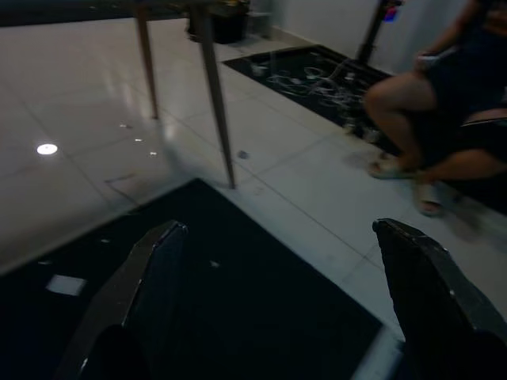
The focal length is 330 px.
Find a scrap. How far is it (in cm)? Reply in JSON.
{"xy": [66, 286], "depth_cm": 87.6}
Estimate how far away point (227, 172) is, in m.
1.215
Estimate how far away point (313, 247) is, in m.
1.105
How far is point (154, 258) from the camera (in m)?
0.084
